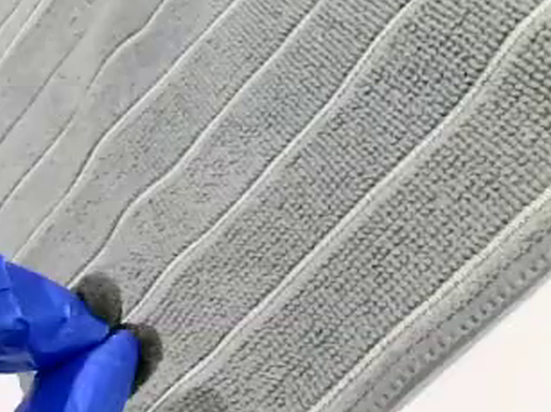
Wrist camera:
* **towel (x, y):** [365, 97]
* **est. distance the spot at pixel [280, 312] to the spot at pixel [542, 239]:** 4.8 cm
